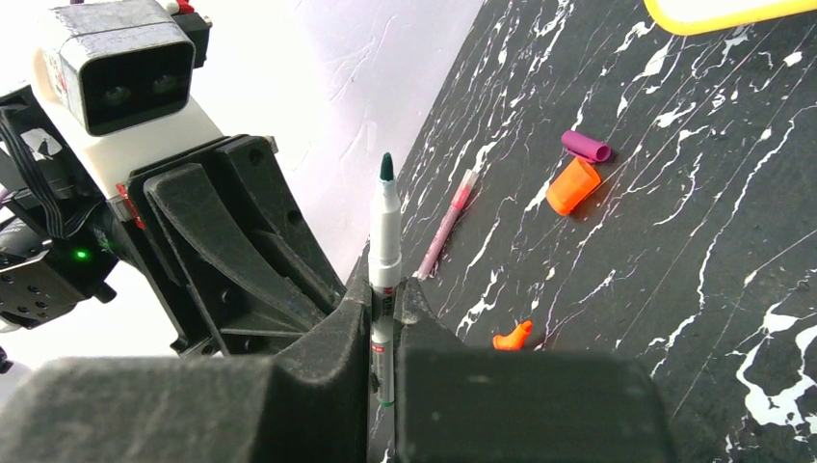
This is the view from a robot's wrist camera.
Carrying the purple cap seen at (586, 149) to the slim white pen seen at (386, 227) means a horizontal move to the left in the frame.
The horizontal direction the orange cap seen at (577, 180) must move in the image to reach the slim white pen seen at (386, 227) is left.
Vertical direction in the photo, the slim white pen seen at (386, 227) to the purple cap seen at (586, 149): up.
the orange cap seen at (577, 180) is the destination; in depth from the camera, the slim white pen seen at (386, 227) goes farther
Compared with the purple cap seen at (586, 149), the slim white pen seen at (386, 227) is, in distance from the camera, closer.
